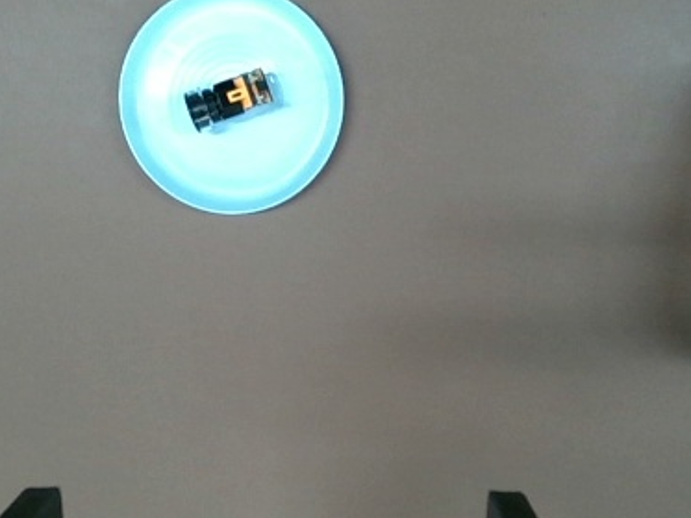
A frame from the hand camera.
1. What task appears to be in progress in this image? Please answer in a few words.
Picking or placing a small component
2. Find the depth of the orange switch at <232, 98>. Give it in millimetres. Answer in a sentence.
That's 564 mm.
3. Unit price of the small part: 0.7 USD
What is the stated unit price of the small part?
The stated unit price of the small part is 0.7 USD.
4. Range to the spot at <41, 24>, in millimetres? Tell me briefly.
About 592 mm.
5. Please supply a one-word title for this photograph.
Component
6. Distance from camera to the light blue plate at <245, 169>: does it exceed 300 mm?
Yes
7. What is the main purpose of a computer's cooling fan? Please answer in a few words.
To prevent overheating
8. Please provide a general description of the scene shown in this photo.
A round, light blue plate rests on a plain greyish-brown surface, holding a small component with black, orange and clear parts. Two dark tips, apparently those of a gripper, are visible at the bottom edge, and a soft shadow falls on the right side.
